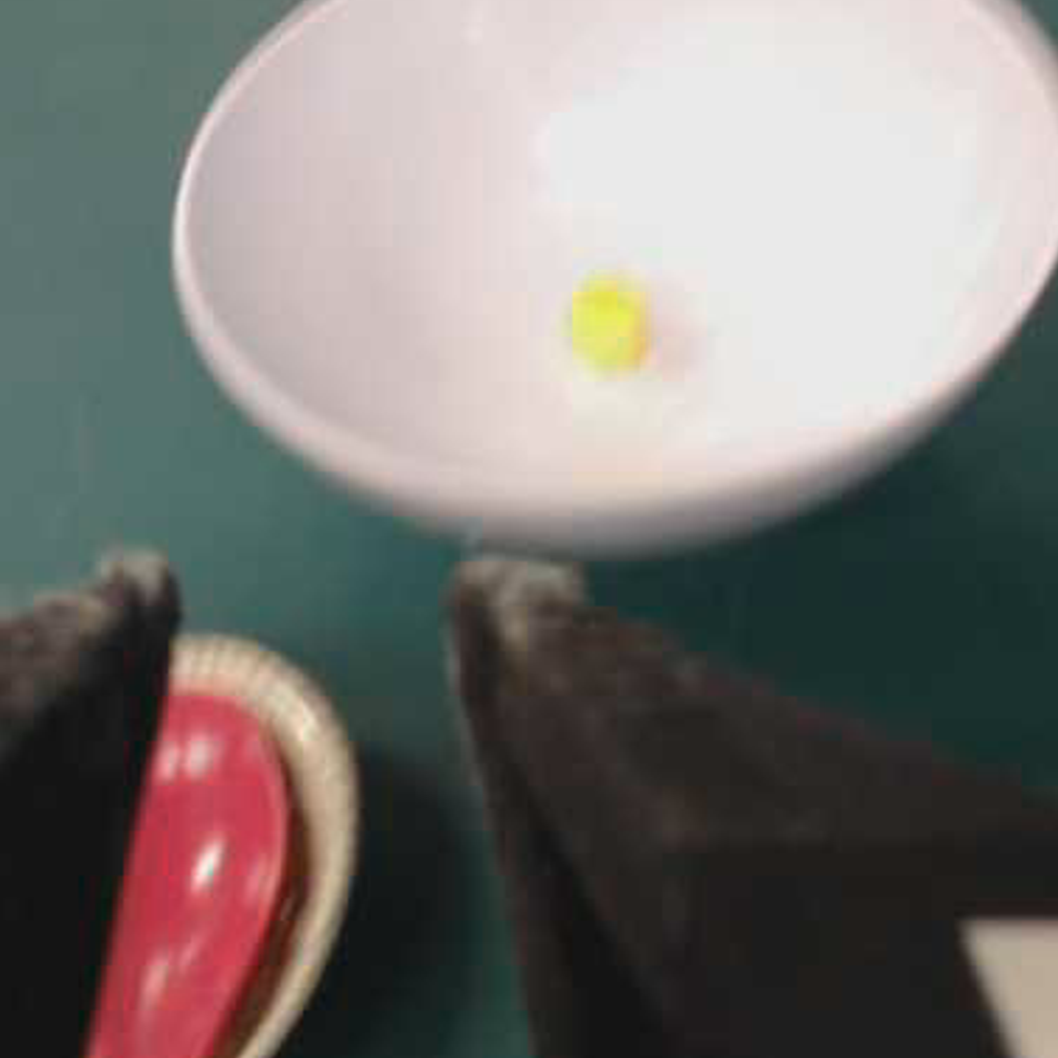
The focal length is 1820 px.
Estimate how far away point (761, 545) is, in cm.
34.2
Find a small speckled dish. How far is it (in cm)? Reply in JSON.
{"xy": [304, 795], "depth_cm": 30.1}
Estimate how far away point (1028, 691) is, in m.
0.314
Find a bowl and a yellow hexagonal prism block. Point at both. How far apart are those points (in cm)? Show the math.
Bowl: pixel (380, 324), depth: about 35.8 cm
Yellow hexagonal prism block: pixel (610, 324), depth: about 35.0 cm
Gap in the image plane: about 4.4 cm
Depth gap = 35.8 - 35.0 = 0.8 cm
Distance = sqrt(gap in the image plane^2 + depth gap^2) = sqrt(4.4^2 + 0.8^2) = 4.5 cm
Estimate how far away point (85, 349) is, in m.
0.405
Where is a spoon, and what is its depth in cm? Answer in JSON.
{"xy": [195, 899], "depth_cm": 29.3}
